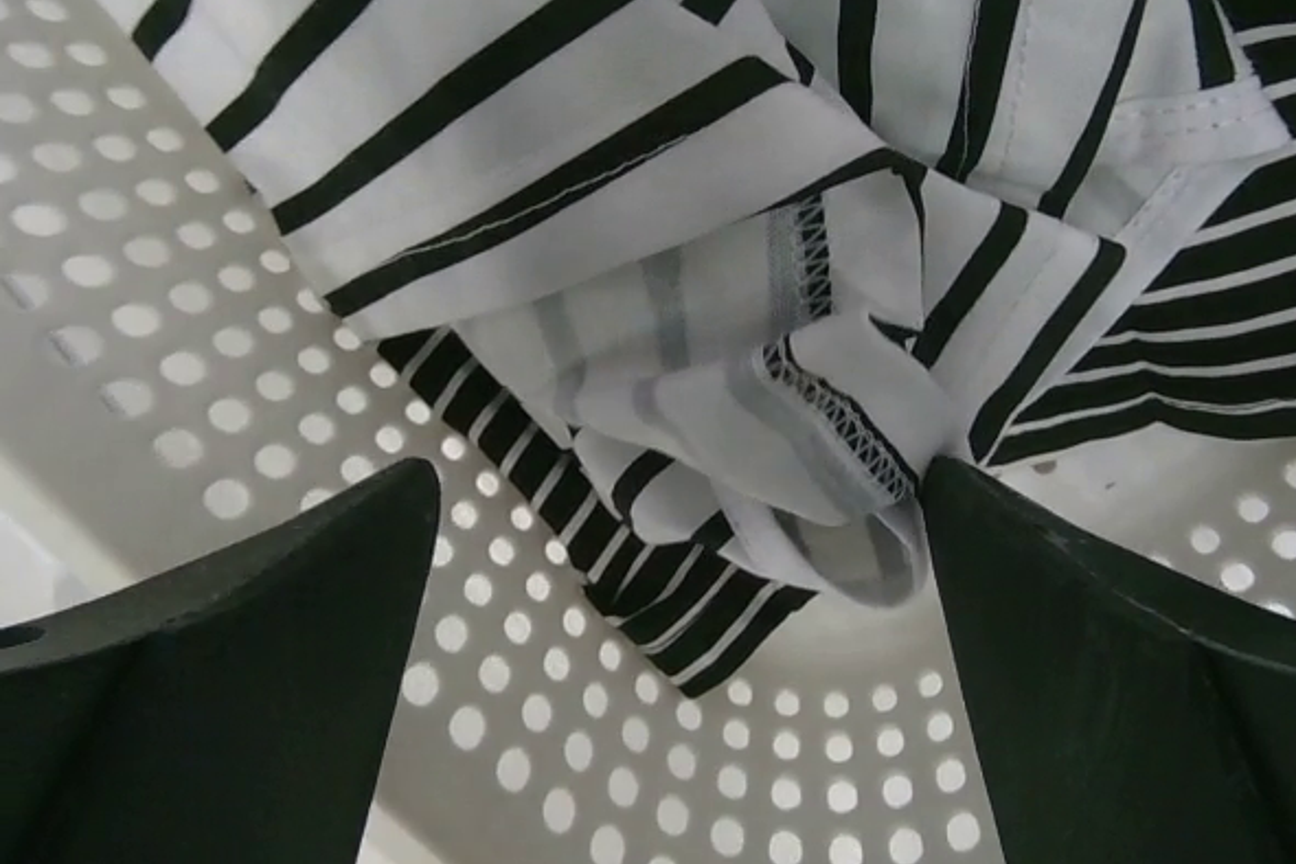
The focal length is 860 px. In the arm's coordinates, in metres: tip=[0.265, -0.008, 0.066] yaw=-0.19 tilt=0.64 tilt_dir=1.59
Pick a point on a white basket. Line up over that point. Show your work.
White basket: pixel (187, 404)
Going straight down, the gripper lands at: (683, 467)
Offset right in the picture ~ -0.087 m
Offset up in the picture ~ 0.010 m
Picture right, in the arm's axes = (cos(yaw), sin(yaw)) = (cos(-0.19), sin(-0.19)) = (0.982, -0.189)
Picture up, in the arm's axes = (-sin(yaw), cos(yaw)) = (0.189, 0.982)
Move = offset right * picture right + offset up * picture up = -0.087 * (0.982, -0.189) + 0.010 * (0.189, 0.982) = (-0.084, 0.026) m
Goal = tip + move = (0.265, -0.008) + (-0.084, 0.026) = (0.181, 0.018) m
Distance to move = sqrt((-0.084)**2 + 0.026**2) = 0.088 m
Lined up before the move (within 0.02 m)? 0.088 >= 0.02, so no
